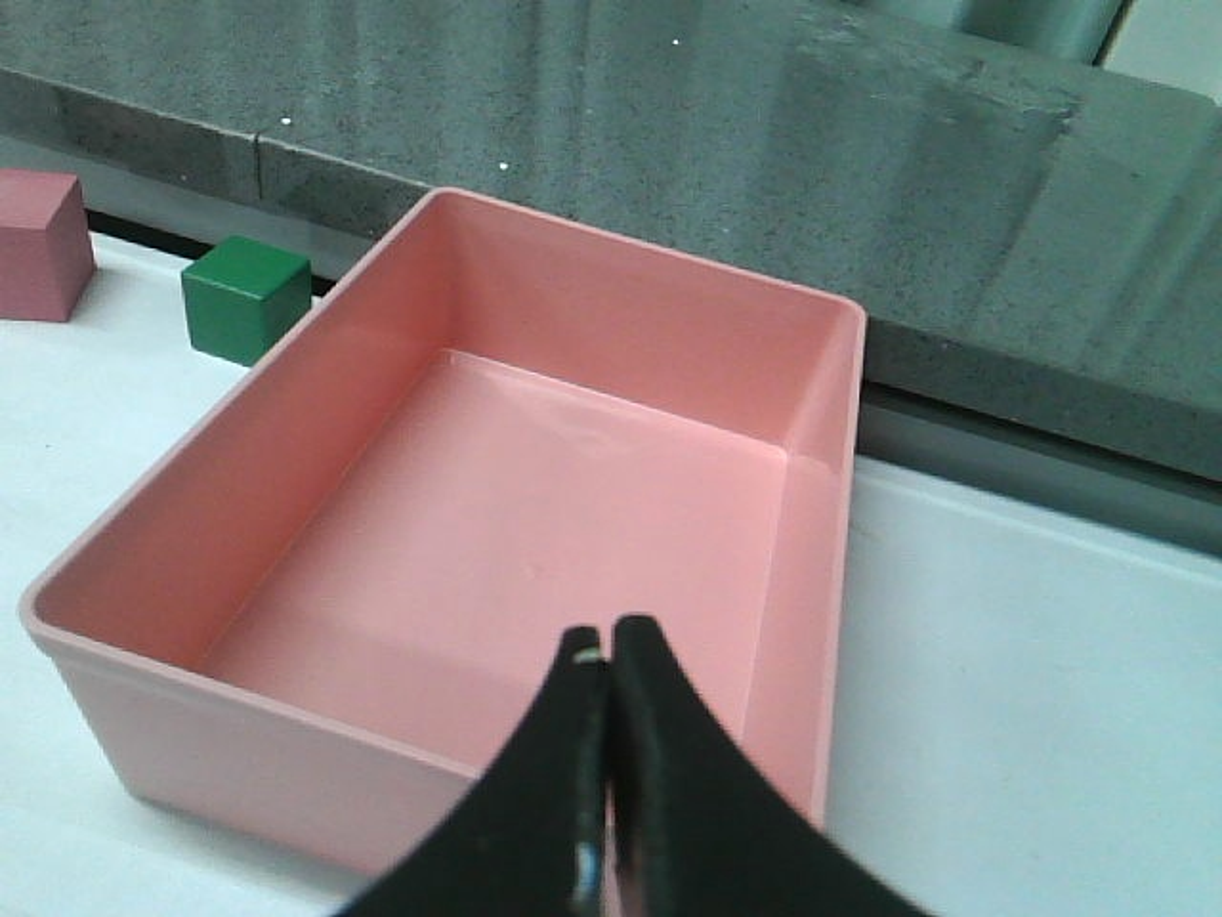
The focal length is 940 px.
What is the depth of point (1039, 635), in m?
0.476
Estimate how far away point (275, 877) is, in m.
0.325
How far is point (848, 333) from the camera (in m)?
0.489
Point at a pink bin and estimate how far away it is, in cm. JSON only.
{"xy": [384, 755], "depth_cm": 26.2}
